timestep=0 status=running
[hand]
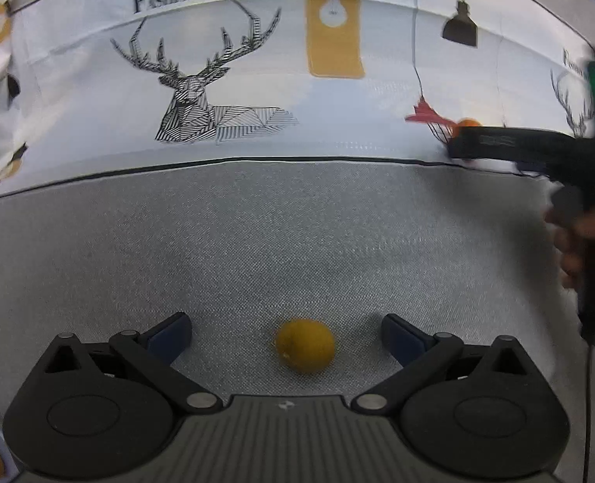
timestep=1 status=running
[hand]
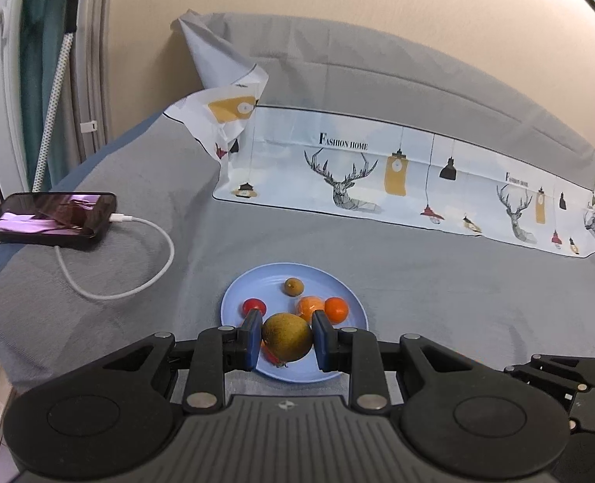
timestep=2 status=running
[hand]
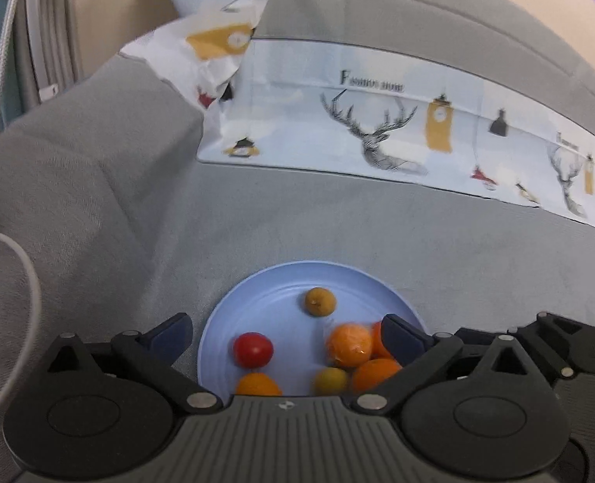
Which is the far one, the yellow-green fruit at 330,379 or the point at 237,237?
the point at 237,237
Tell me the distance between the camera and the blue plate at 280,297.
approx. 25.6 cm
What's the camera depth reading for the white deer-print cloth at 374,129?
approx. 51.8 cm
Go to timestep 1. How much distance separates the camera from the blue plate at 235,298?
approx. 37.9 cm
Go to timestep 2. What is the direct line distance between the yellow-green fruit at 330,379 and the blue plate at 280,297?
approx. 8.8 cm
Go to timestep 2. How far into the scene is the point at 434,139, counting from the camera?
approx. 52.1 cm
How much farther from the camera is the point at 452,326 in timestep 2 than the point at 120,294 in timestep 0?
12.3 cm
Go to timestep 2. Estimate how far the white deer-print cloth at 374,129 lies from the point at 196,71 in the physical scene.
approx. 34.1 cm
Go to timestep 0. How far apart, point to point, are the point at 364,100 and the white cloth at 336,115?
approx. 4.5 cm
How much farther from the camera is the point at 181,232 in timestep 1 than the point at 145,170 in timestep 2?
15.1 cm
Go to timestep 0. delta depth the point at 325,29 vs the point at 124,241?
approx. 8.6 cm
